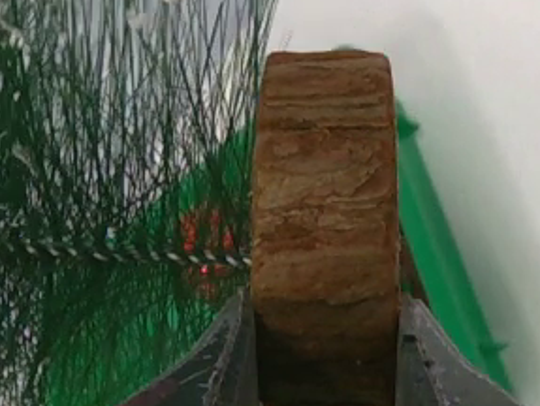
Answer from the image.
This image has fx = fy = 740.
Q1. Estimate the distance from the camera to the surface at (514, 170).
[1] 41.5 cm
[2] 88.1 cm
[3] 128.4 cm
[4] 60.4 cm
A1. 1

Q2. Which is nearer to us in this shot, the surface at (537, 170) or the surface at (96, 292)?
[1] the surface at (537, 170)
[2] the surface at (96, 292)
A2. 2

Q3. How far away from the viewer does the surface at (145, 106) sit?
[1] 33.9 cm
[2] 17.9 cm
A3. 2

